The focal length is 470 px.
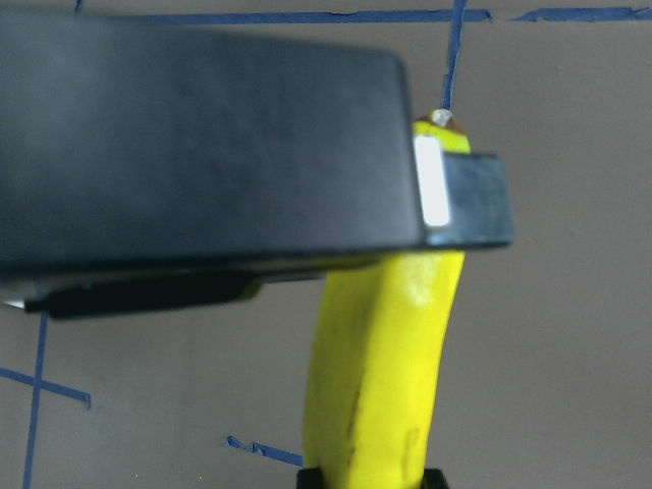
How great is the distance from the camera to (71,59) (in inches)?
2.40

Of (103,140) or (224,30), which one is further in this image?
(224,30)

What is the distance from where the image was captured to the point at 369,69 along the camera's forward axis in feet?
0.249

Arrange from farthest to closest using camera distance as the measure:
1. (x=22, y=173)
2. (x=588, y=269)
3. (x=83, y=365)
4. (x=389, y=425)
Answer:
(x=83, y=365) > (x=588, y=269) > (x=389, y=425) > (x=22, y=173)

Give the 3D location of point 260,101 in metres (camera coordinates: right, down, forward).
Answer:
(-0.010, -0.021, 0.070)

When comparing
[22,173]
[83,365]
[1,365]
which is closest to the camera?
[22,173]

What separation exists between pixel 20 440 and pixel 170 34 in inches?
24.27

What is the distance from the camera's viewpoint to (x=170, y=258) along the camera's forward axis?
0.064 meters

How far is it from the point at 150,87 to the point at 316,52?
0.083ft

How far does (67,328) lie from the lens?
0.507m

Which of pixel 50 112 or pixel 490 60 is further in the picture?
pixel 490 60

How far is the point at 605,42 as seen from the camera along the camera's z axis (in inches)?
13.76

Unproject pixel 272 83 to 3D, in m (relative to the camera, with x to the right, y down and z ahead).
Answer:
(-0.008, -0.024, 0.070)

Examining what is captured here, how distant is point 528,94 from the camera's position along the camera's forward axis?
14.41 inches

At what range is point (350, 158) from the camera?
2.92 inches

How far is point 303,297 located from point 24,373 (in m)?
0.347

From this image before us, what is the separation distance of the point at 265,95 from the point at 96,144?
0.024 metres

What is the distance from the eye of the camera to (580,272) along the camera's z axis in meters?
0.354

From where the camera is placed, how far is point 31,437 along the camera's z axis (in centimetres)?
52.3

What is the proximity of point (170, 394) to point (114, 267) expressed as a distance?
1.472ft

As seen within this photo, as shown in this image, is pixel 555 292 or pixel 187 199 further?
pixel 555 292

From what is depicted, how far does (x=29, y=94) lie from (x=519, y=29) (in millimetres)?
391

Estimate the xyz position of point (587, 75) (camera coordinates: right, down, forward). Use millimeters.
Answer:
(195, -126, 353)
